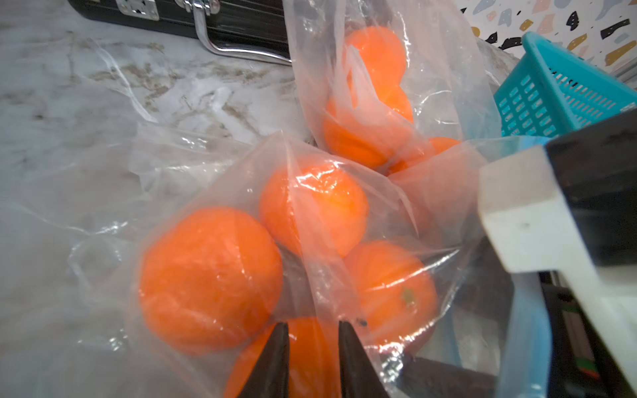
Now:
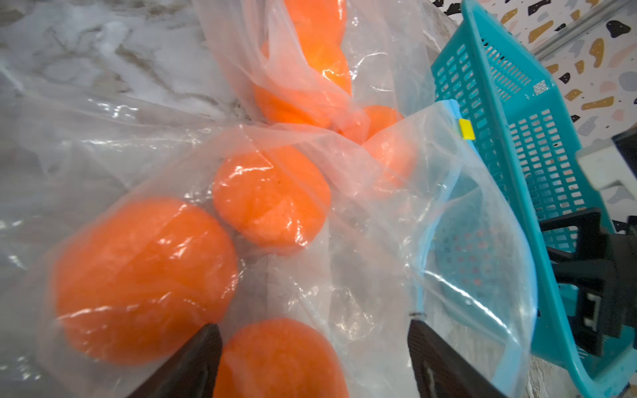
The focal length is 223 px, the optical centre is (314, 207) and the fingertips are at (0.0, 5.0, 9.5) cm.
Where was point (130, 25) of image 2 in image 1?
[233, 88]
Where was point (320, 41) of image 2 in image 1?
[388, 86]
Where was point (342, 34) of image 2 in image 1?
[408, 79]
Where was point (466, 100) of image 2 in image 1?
[536, 128]
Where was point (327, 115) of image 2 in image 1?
[392, 147]
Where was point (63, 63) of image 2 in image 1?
[189, 119]
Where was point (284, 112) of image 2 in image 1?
[354, 145]
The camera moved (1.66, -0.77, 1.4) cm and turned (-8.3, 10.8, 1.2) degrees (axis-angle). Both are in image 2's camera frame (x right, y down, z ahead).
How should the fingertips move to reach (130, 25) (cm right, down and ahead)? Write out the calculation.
Same point in image 1: (233, 88)
Lens distortion: small
Without the rotation = (233, 88) rotated by (8.3, -10.8, -1.2) degrees = (166, 30)
Disparity in x = 166 - 130 = 36 px
Pixels from centre = 166 - 314 = -148 px
Depth = (focal length * move right - pixels from centre * move ahead) / disparity = (223 * 1.66 - (-148) * 1.4) / 36 = (370.18 - (-207.2)) / 36 = 577.38 / 36 = 16.0 cm
Right of the camera: about -13.1 cm
Down from the camera: about -12.2 cm
Offset = (right, down, depth) - fingertips = (-13.1, -12.2, 16.0) - (0.0, 5.0, 9.5) = (-13.1, -17.2, 6.5) cm
Between the fingers? no
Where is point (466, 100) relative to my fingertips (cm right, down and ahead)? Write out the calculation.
Same point in image 1: (536, 128)
Lens distortion: small
Without the rotation = (536, 128) rotated by (8.3, -10.8, -1.2) degrees = (473, 101)
Disparity in x = 473 - 466 = 7 px, too small to triangulate
Depth: about 22.4 cm
Right of the camera: about 15.3 cm
Down from the camera: about -10.0 cm
Offset = (right, down, depth) - fingertips = (15.3, -10.0, 22.4) - (0.0, 5.0, 9.5) = (15.3, -15.0, 12.9) cm
Between the fingers? no
